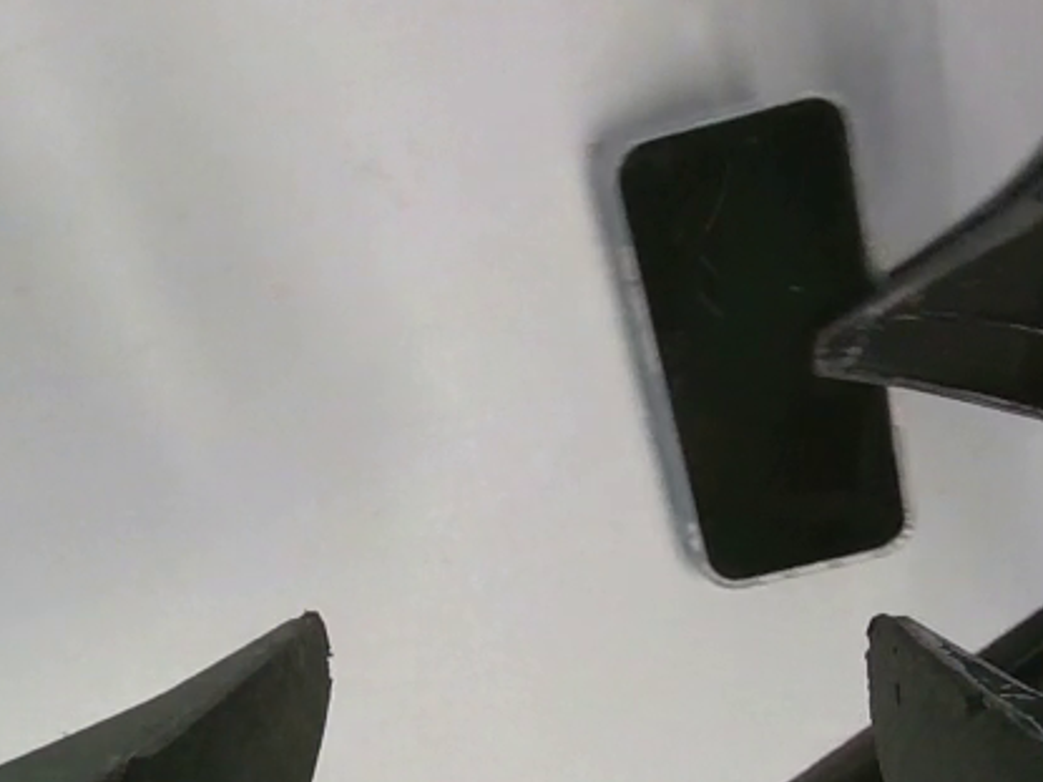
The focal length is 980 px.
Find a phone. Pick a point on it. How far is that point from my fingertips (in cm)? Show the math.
Where the fingertips would meet: at (594, 642), depth ≈ 14.9 cm
Phone: at (757, 338), depth ≈ 31.4 cm
Ahead = object depth - fingertip depth = 31.4 - 14.9 = 16.5 cm
Right of the fingertips ≈ 5.0 cm
Down from the fingertips ≈ -7.8 cm
Distance = √(ahead² + right² + down²) = √(16.5² + 5.0² + (-7.8)²) = 18.9 cm
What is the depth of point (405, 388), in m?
0.272
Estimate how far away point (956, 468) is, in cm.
41.3
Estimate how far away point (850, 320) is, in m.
0.299
